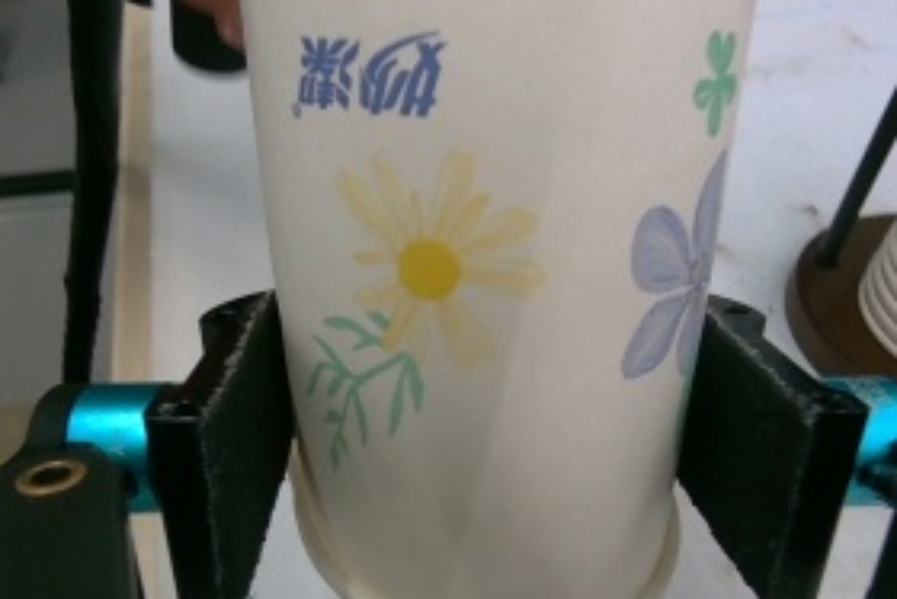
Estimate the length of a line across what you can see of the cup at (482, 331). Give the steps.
Physical size ≈ 5.3 cm
Endpoints: (283, 331), (699, 331)
Size in the image = 699 - 283 = 416 px
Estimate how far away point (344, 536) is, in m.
0.097
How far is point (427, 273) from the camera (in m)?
0.076
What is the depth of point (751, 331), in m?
0.094
